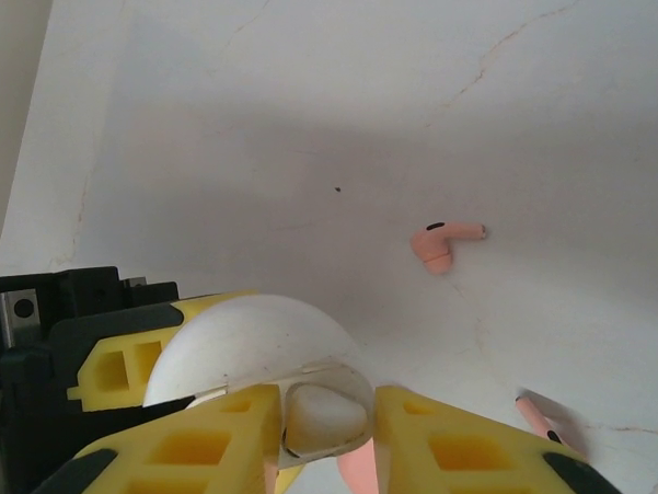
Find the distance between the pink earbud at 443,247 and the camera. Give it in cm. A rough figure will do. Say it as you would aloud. nineteen centimetres
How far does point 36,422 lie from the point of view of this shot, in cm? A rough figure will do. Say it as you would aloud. thirteen centimetres
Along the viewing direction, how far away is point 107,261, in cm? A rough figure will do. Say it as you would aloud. thirty-seven centimetres
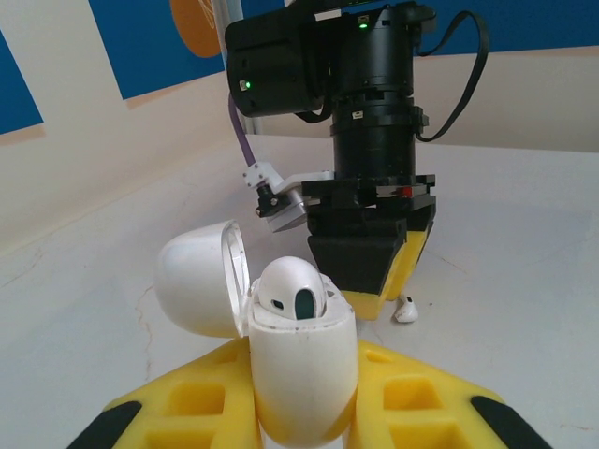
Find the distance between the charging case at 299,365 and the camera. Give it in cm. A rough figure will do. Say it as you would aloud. six centimetres
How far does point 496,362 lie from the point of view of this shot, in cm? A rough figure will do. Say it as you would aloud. twenty-three centimetres
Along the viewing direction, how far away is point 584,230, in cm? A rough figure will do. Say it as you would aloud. thirty-four centimetres
